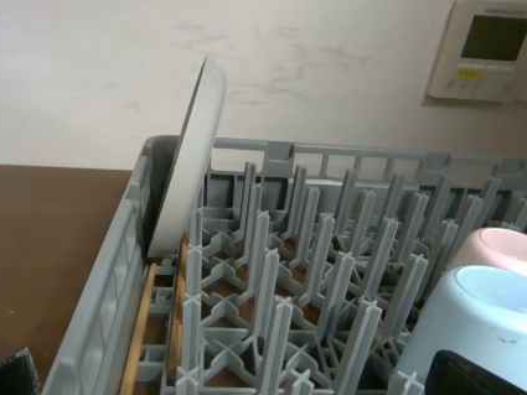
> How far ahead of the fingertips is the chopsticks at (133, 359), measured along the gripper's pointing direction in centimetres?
14 cm.
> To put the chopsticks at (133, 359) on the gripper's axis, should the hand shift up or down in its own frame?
Down.
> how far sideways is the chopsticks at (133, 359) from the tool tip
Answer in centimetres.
6 cm to the left.
